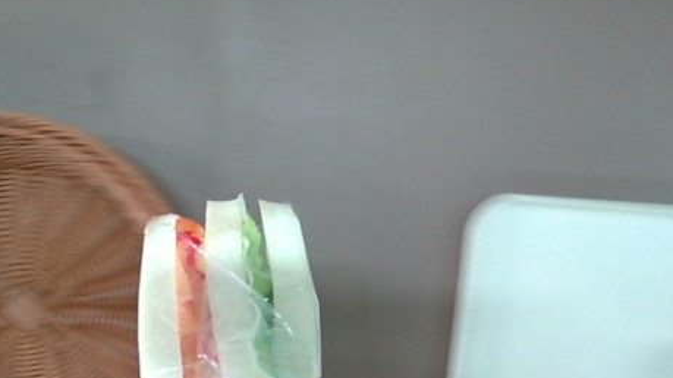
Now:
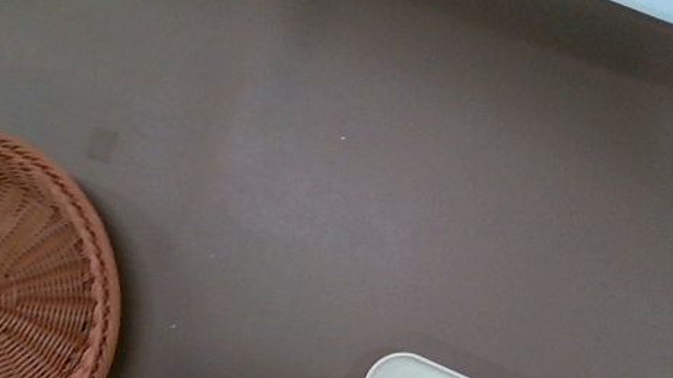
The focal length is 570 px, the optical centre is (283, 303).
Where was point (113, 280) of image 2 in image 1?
hidden
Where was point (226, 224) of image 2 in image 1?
[264, 128]
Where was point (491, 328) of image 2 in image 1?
[582, 139]
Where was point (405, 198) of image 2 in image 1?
[448, 28]
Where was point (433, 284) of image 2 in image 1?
[506, 114]
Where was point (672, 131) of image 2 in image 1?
out of view
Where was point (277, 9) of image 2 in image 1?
out of view
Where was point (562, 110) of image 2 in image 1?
out of view
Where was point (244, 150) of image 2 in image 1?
[253, 36]
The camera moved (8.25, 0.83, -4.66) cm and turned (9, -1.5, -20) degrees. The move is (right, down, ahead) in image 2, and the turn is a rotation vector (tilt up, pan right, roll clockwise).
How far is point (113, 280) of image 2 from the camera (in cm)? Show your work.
Match in image 1: hidden, so can't triangulate
Depth ~ 45.4 cm
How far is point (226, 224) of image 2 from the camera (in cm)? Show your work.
Match in image 1: (264, 128)
Lens distortion: small
Without the rotation = (264, 128) rotated by (-9, 1.5, 20) degrees = (323, 227)
Disparity in x = 323 - 226 = 97 px
Pixels from centre = 323 - 283 = 40 px
Depth = (focal length * move right - pixels from centre * move ahead) / disparity = (570 * 8.25 - 40 * (-4.66)) / 97 = (4702.5 - (-186.4)) / 97 = 4888.9 / 97 = 50.4 cm
